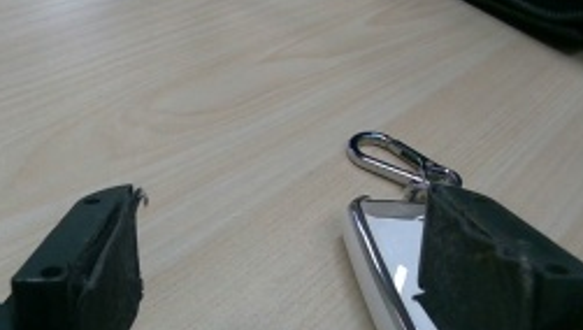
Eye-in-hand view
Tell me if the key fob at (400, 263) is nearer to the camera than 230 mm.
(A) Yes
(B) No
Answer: A
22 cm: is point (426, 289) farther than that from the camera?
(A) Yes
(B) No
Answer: B
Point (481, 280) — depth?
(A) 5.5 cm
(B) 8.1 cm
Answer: B
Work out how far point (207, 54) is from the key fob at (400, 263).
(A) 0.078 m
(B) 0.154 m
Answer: B
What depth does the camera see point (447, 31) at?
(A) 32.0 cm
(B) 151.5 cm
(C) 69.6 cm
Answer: A
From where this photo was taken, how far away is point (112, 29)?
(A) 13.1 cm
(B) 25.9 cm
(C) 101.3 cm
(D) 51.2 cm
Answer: B
